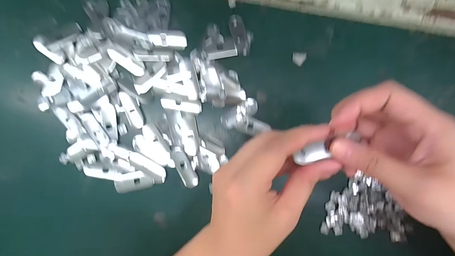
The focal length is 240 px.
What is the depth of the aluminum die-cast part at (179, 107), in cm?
30.3
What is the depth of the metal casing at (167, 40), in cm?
30.8
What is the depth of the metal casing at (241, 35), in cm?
30.4
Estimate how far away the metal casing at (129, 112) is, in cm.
30.5
